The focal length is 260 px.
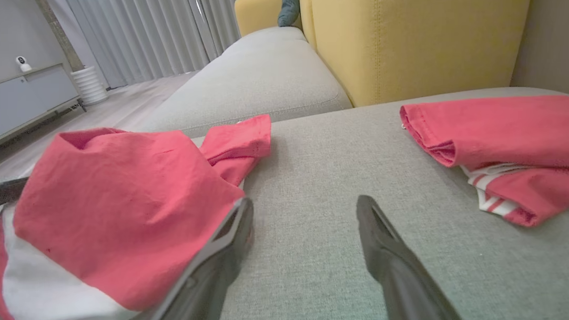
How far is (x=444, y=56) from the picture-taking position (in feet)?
1.585

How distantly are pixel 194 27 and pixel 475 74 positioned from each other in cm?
381.7

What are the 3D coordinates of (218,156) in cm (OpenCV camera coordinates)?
(-6.5, -0.3, 26.0)

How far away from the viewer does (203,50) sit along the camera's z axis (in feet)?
12.327

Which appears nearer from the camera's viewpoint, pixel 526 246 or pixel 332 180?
pixel 526 246

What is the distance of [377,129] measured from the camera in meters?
0.316

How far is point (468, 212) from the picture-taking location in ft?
0.584

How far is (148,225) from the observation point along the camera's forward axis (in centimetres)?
17.7

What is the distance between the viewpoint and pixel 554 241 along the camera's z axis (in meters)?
0.145

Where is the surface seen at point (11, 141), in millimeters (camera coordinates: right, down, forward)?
(-2457, -165, 2388)

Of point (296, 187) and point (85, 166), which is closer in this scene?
point (85, 166)

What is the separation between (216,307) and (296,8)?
2522 mm

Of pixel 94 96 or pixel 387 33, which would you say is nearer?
pixel 387 33

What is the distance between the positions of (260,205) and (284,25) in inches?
94.41

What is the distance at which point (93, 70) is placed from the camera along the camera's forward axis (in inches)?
125.77

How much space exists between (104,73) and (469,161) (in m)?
4.702

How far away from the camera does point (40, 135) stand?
2414mm
